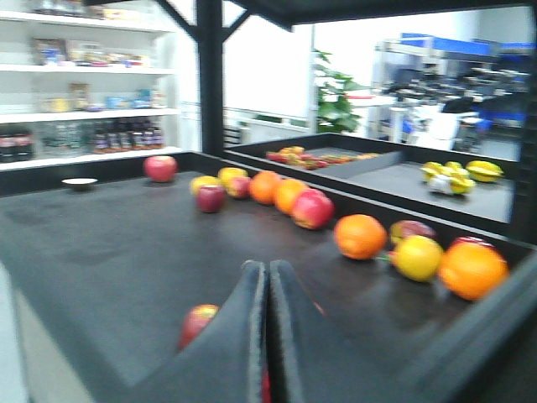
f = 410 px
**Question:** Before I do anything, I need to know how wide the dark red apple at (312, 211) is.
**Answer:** About 9.5 cm across.

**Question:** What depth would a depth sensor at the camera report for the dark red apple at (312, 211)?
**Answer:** 95.5 cm.

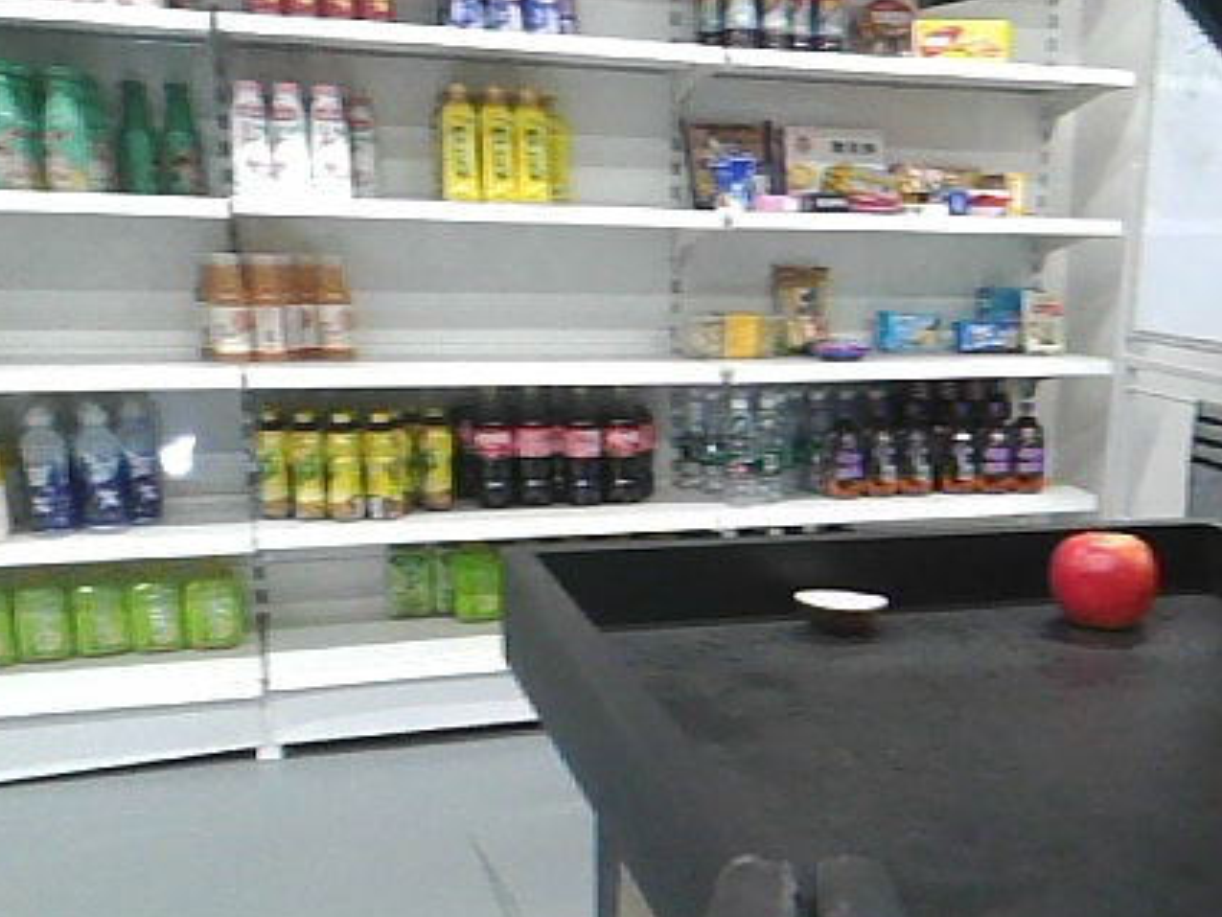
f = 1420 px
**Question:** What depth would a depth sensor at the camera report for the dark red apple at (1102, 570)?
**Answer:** 124.7 cm.

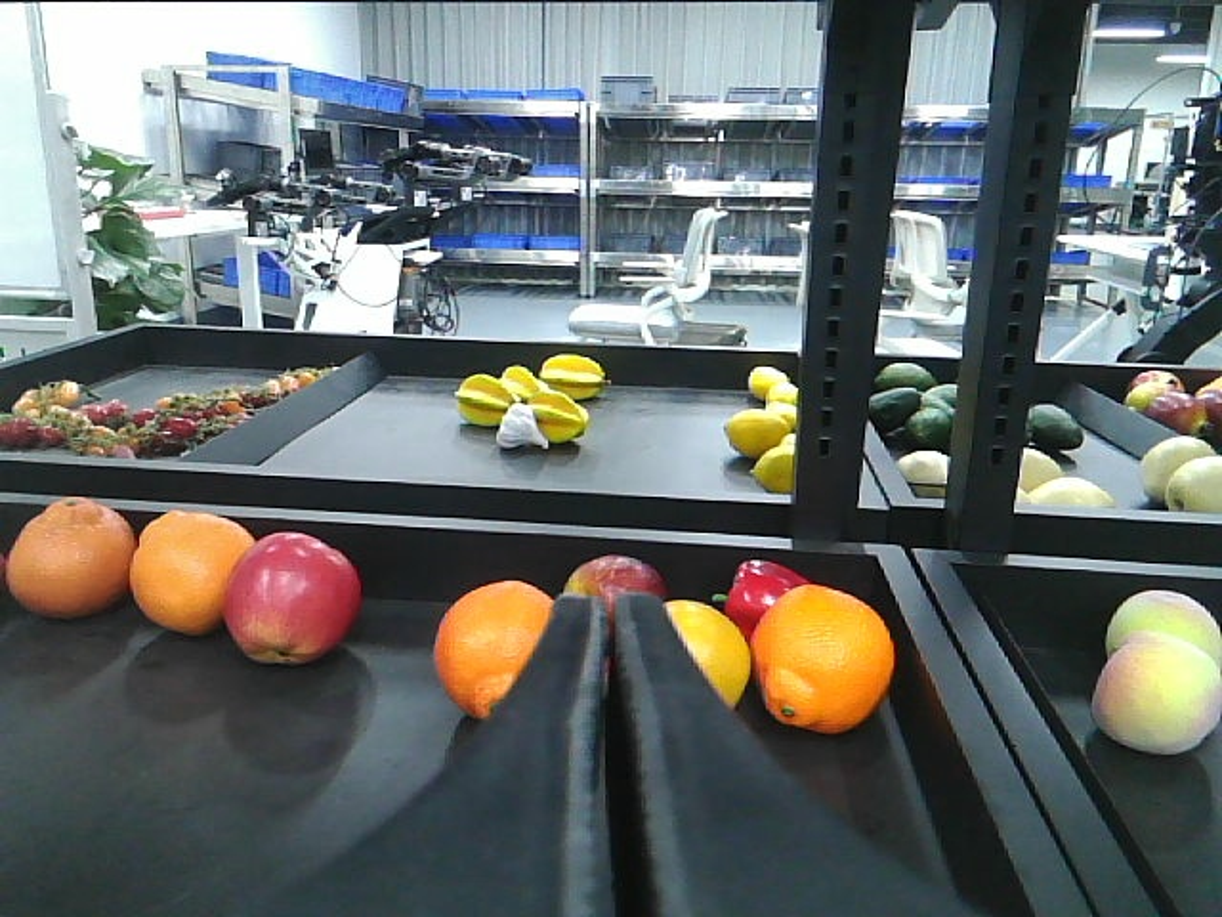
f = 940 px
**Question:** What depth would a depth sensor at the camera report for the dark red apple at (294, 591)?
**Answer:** 67.3 cm.

